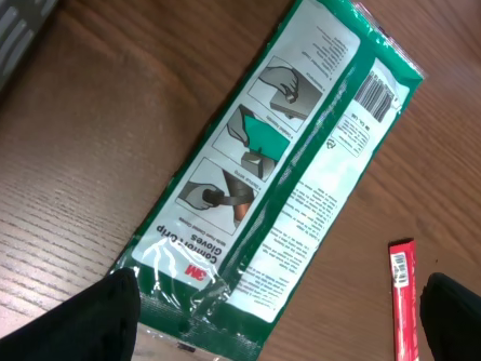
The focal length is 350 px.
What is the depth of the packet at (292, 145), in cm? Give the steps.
Physical size: about 30.4 cm
Edge pixels: (169, 335), (373, 22)
Size in the image = sqrt((373 - 169)^2 + (335 - 22)^2) = 374 px
Distance from the camera = focal length * physical size / size in the image = 350 * 30.4 / 374 = 28.4 cm
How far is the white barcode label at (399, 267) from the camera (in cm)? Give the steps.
Physical size: about 3.3 cm
Edge pixels: (398, 253), (401, 286)
Size in the image = sqrt((401 - 398)^2 + (286 - 253)^2) = 33 px
Distance from the camera = focal length * physical size / size in the image = 350 * 3.3 / 33 = 35.0 cm
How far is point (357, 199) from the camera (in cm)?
32.5
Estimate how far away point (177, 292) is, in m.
0.259
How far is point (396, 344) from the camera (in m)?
0.355
